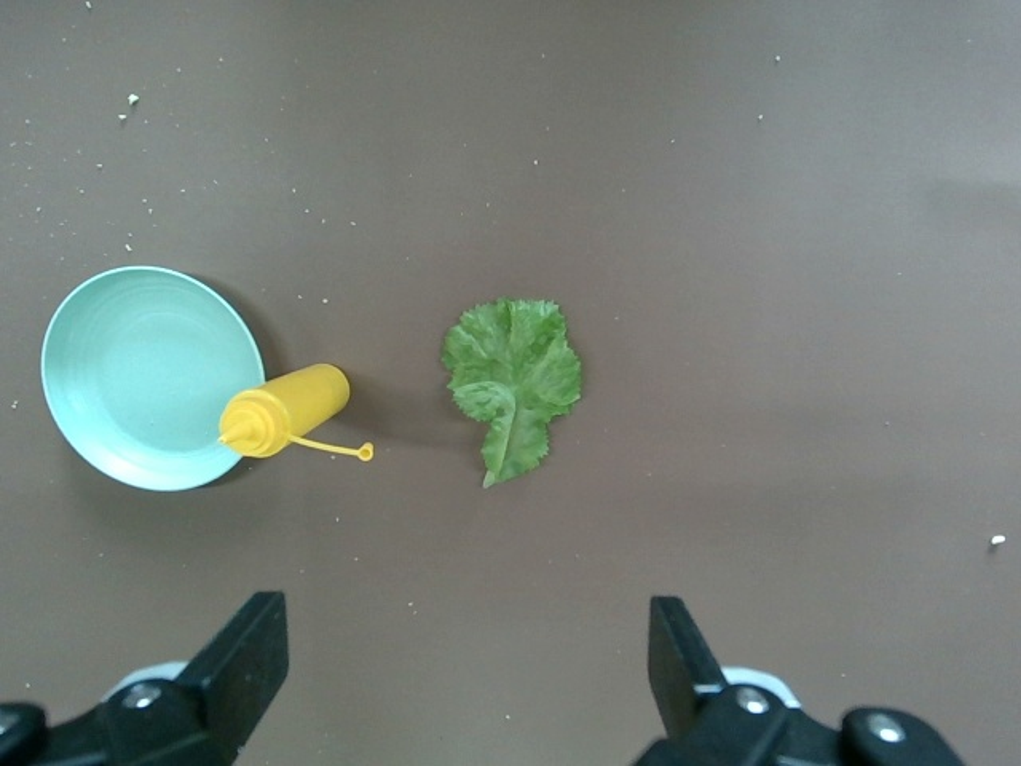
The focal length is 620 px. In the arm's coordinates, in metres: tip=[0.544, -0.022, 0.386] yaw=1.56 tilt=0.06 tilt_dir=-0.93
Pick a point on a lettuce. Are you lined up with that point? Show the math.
Lettuce: at (512, 363)
Where the gripper would land: (518, 389)
Offset right in the image ≈ -0.004 m
Offset up in the image ≈ 0.022 m
Image right, in the arm's axes = (cos(yaw), sin(yaw)) = (cos(1.56), sin(1.56)) = (0.011, 1.000)
Image up, in the arm's axes = (-sin(yaw), cos(yaw)) = (-1.000, 0.011)
Move = offset right × image right + offset up × image up = -0.004 × (0.011, 1.000) + 0.022 × (-1.000, 0.011) = (-0.022, -0.004) m
Target = tip + move = (0.544, -0.022) + (-0.022, -0.004) = (0.522, -0.026) m
Distance to move = √((-0.022)² + (-0.004)²) = 0.022 m
Lined up (within 0.02 m)? 0.022 ≥ 0.02, so no
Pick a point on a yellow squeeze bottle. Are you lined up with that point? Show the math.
Yellow squeeze bottle: at (272, 415)
Where the gripper would land: (518, 389)
Offset right in the image ≈ -0.159 m
Offset up in the image ≈ 0.005 m (measured in the arm's xy plane; from this camera angle, the point appears below the landing spot)
Image right, in the arm's axes = (cos(yaw), sin(yaw)) = (cos(1.56), sin(1.56)) = (0.011, 1.000)
Image up, in the arm's axes = (-sin(yaw), cos(yaw)) = (-1.000, 0.011)
Move = offset right × image right + offset up × image up = -0.159 × (0.011, 1.000) + 0.005 × (-1.000, 0.011) = (-0.007, -0.159) m
Target = tip + move = (0.544, -0.022) + (-0.007, -0.159) = (0.537, -0.181) m
Distance to move = √((-0.007)² + (-0.159)²) = 0.159 m
Lined up (within 0.02 m)? 0.159 ≥ 0.02, so no
